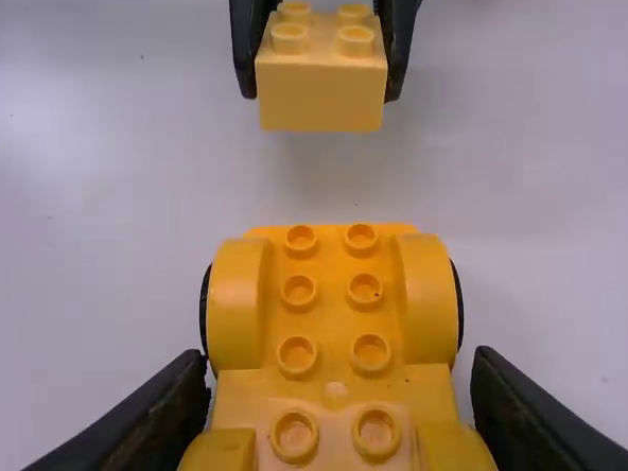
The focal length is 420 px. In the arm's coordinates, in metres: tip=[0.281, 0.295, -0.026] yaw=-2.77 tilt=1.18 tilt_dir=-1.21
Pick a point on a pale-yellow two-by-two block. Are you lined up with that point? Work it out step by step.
Pale-yellow two-by-two block: at (320, 103)
Going straight down, the gripper lands at: (340, 373)
Gap right in the image ≈ -0.006 m
Gap up in the image ≈ 0.055 m
Image right, in the arm's axes = (cos(yaw), sin(yaw)) = (cos(-2.77), sin(-2.77)) = (-0.932, -0.363)
Image up, in the arm's axes = (-sin(yaw), cos(yaw)) = (0.363, -0.932)
Move = gap right · image right + gap up · image up = -0.006 · (-0.932, -0.363) + 0.055 · (0.363, -0.932) = (0.026, -0.049) m
New position = tip + move = (0.281, 0.295) + (0.026, -0.049) = (0.307, 0.246) m
Distance to move = √(0.026² + (-0.049)²) = 0.055 m
Lined up (within 0.02 m)? 0.055 ≥ 0.02, so no
